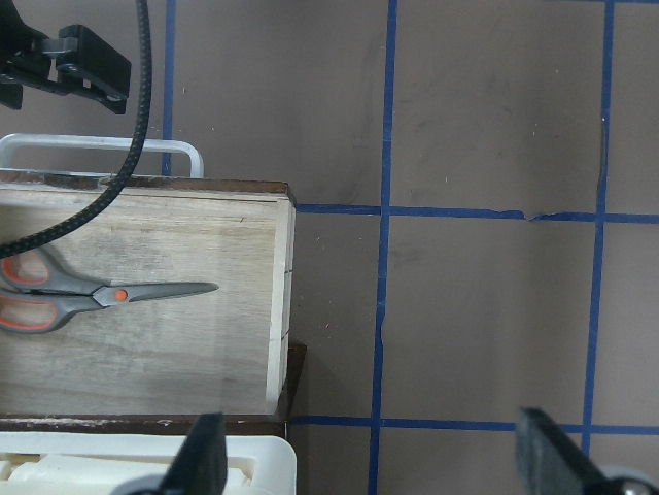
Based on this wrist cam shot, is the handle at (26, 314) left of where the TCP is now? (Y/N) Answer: Y.
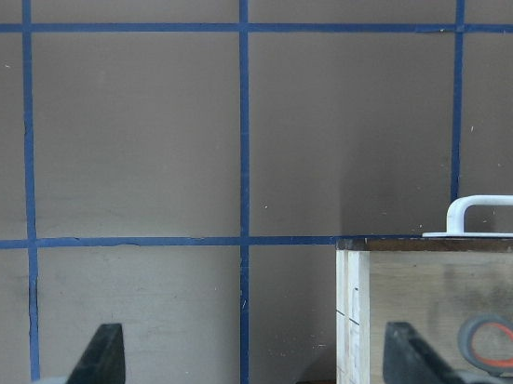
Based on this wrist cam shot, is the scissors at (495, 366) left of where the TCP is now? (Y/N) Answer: N.
